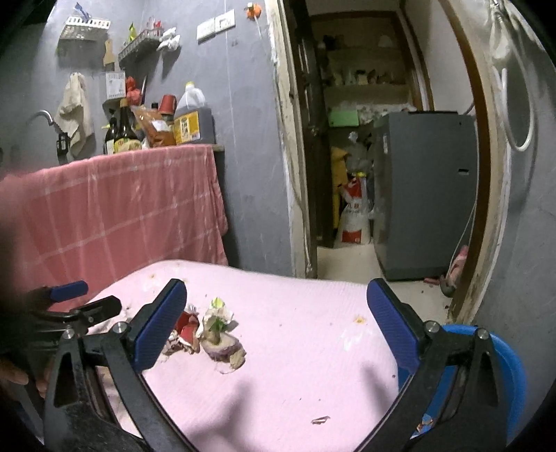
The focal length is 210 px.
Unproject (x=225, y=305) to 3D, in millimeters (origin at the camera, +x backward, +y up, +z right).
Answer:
(-266, -114, -65)

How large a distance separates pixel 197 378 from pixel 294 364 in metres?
0.092

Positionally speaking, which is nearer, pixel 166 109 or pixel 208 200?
pixel 208 200

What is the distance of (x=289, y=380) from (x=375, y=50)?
7.103 ft

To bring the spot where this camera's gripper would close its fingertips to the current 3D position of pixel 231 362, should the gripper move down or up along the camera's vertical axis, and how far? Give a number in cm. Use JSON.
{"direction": "down", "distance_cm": 9.9}

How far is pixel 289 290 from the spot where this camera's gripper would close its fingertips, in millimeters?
169

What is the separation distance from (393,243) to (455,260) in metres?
0.368

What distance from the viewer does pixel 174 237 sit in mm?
487

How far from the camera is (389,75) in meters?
1.310

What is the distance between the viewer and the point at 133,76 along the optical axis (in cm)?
70.6

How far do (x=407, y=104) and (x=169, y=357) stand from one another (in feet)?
6.735

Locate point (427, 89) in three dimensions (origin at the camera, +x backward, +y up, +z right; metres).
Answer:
(-1.099, 1.021, 1.191)

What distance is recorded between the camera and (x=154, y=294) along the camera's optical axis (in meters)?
0.285

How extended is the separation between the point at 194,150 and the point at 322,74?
5.205 ft

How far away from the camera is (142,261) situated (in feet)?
1.324

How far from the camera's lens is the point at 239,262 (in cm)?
80.0

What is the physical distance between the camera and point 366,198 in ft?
4.689

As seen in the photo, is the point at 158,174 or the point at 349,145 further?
the point at 349,145

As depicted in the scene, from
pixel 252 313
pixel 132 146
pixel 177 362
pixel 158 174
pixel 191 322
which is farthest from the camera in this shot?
pixel 132 146

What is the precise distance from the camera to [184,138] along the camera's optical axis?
618mm

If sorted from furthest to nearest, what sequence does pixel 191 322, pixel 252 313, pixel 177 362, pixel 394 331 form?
pixel 252 313, pixel 191 322, pixel 177 362, pixel 394 331

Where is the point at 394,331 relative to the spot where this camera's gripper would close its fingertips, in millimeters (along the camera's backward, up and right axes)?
(55, -12, 52)

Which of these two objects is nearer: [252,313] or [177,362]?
[177,362]

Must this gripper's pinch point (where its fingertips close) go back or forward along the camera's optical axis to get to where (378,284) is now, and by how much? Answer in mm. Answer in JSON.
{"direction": "back", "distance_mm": 31}

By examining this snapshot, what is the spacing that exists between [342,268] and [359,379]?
1.151 meters

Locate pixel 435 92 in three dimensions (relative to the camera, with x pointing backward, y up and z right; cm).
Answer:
(-99.0, 92.7, 116.8)

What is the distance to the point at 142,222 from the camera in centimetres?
39.9
